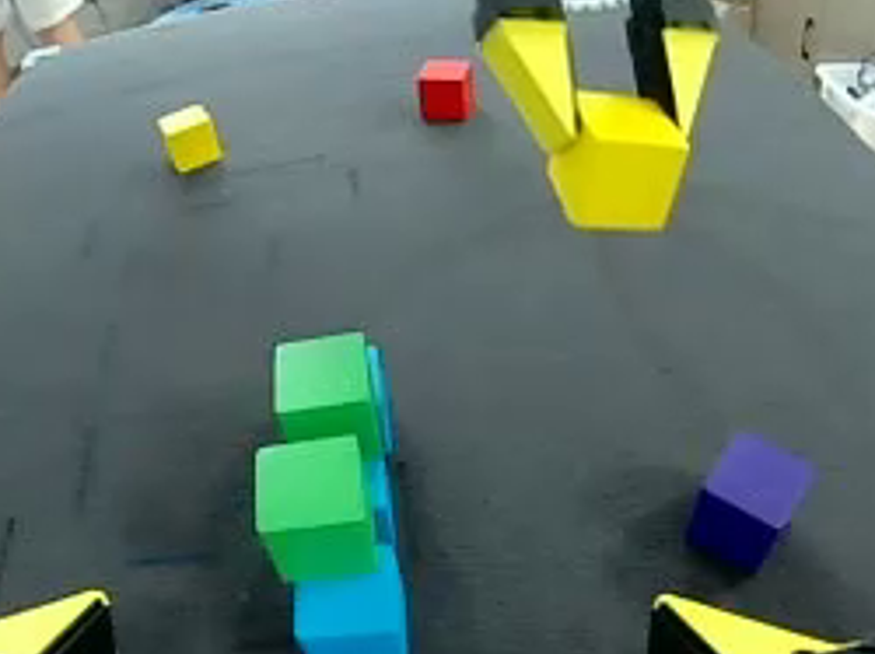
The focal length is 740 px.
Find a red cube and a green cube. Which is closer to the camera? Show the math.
Red cube: at (449, 78), depth ≈ 44.6 cm
Green cube: at (316, 512), depth ≈ 19.7 cm
Comparison: 19.7 < 44.6
Closer: green cube
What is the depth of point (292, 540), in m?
0.197
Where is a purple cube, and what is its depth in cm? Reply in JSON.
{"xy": [757, 480], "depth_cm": 21.5}
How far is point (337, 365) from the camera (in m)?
0.235
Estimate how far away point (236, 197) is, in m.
0.431
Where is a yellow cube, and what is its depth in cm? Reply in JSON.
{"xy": [190, 138], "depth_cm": 45.3}
